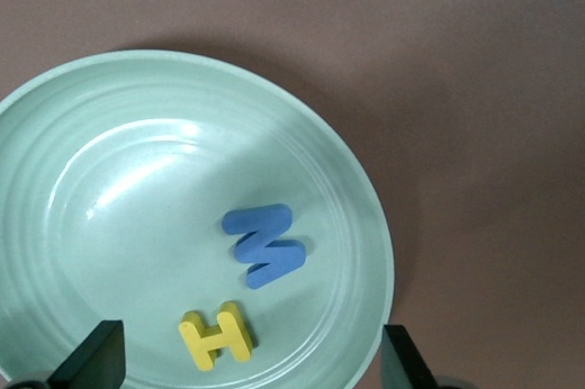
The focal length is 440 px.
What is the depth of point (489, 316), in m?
0.220
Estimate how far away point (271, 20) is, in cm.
18.4
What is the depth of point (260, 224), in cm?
20.1
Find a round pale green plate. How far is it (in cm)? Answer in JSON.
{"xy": [96, 182], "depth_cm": 20.6}
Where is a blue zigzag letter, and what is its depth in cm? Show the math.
Pixel: (276, 258)
Opposite edges: (252, 208), (280, 275)
Size in pixels = √((280 − 252)² + (275 − 208)²) = 73 px
Real size ≈ 3.5 cm
Depth = focal length × real size ÷ size in pixels = 440 × 3.5 ÷ 73 = 21.1 cm
